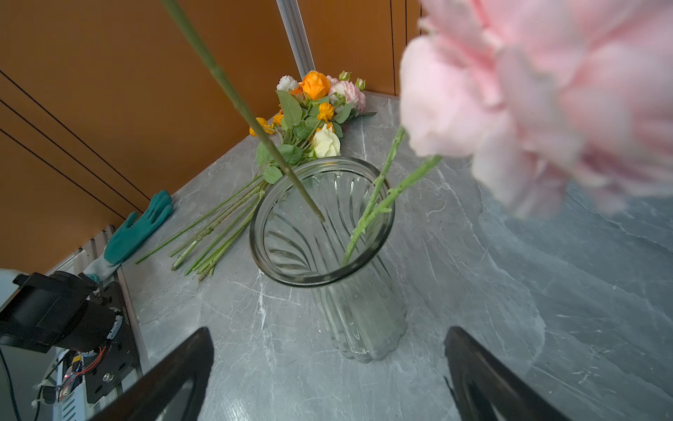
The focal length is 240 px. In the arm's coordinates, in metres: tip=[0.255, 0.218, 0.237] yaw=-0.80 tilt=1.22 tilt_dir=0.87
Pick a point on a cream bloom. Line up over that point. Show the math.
Cream bloom: at (326, 144)
Going straight down, the gripper lands at: (384, 403)
Offset right in the image ≈ -0.055 m
Offset up in the image ≈ 0.393 m
Image right, in the arm's axes = (cos(yaw), sin(yaw)) = (cos(-0.80), sin(-0.80)) = (0.697, -0.717)
Image up, in the arm's axes = (-sin(yaw), cos(yaw)) = (0.717, 0.697)
Move = offset right × image right + offset up × image up = -0.055 × (0.697, -0.717) + 0.393 × (0.717, 0.697) = (0.243, 0.313) m
Goal = tip + move = (0.255, 0.218) + (0.243, 0.313) = (0.498, 0.531) m
Distance to move = √(0.243² + 0.313²) = 0.396 m
Lined up before the move (within 0.02 m)? 0.396 ≥ 0.02, so no
